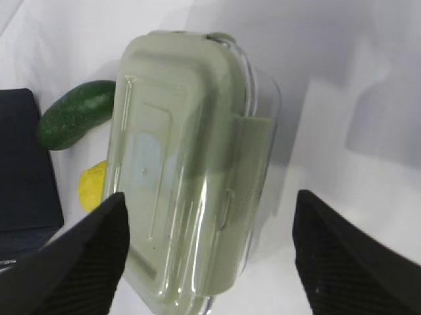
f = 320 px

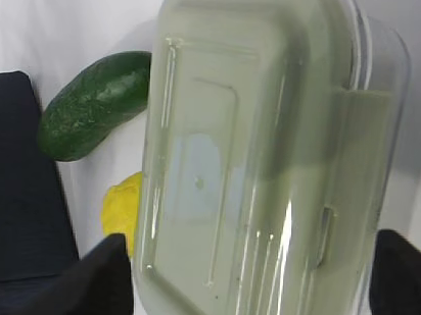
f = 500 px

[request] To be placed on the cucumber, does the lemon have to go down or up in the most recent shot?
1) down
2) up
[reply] 2
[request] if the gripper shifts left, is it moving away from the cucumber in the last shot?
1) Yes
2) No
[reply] 2
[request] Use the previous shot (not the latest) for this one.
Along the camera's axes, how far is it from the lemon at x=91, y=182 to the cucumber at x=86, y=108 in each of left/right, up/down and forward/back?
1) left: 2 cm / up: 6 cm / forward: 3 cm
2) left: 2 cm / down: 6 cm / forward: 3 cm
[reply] 1
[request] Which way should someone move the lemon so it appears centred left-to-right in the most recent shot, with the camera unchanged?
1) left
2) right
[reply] 2
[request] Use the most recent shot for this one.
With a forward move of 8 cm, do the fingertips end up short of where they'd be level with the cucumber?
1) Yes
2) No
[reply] 1
